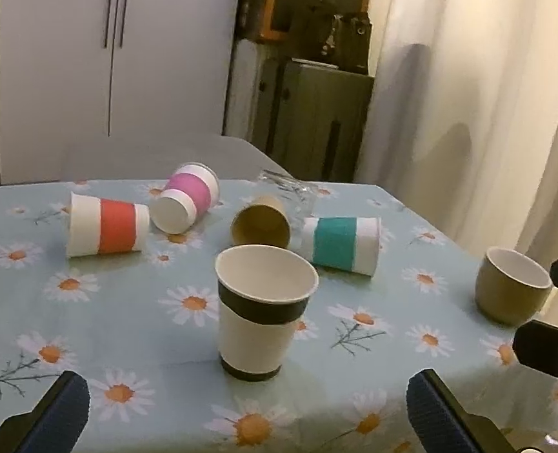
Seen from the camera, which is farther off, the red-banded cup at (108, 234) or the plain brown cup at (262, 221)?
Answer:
The plain brown cup.
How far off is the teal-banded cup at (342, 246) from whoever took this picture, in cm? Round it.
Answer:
45 centimetres.
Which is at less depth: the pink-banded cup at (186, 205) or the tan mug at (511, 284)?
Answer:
The tan mug.
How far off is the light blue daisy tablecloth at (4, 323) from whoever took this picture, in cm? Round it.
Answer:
29 centimetres.
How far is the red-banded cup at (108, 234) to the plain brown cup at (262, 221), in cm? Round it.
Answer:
18 centimetres.
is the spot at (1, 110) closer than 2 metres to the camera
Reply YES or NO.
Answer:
YES.
